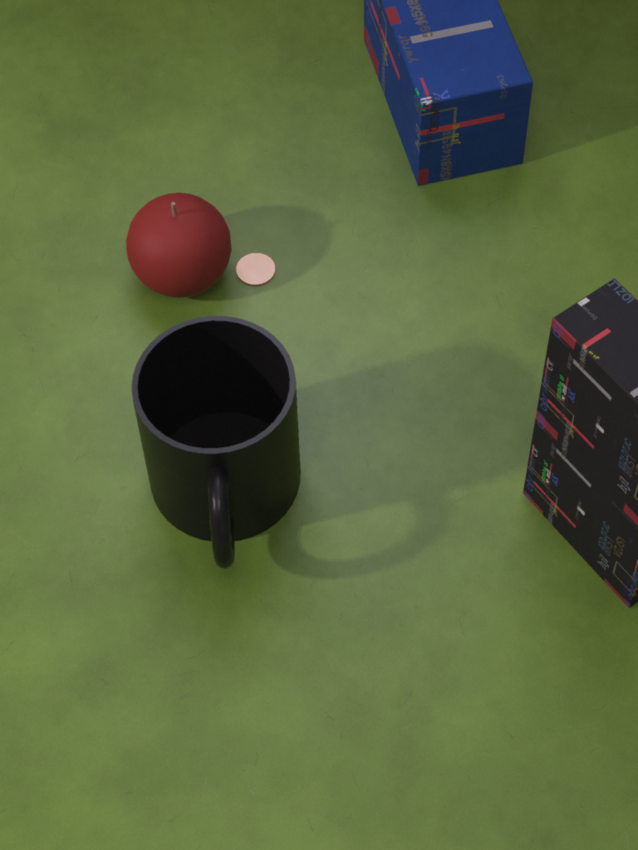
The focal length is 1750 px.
1. How long is the mug near (218,407) in actual size, in m?
about 0.124m
2. Do you know how wide the coin near (255,269) is, in m?
about 0.023m
3. Planning a pinch grasp on the mug near (218,407): how wide is it, in m?
about 0.081m
